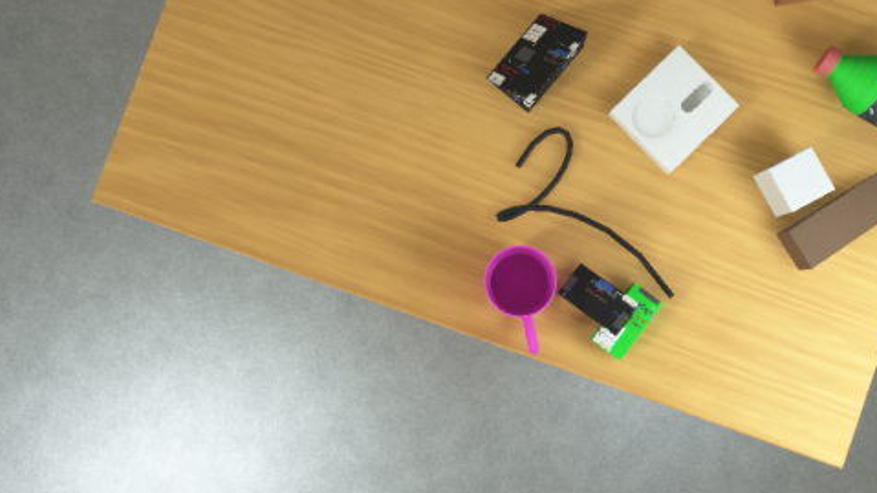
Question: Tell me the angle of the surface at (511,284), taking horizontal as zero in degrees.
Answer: 0 deg.

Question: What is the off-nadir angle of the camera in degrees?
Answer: 6 deg.

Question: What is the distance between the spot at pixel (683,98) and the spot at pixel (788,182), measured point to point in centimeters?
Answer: 14.1 cm.

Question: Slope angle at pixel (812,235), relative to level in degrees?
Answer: 14 deg.

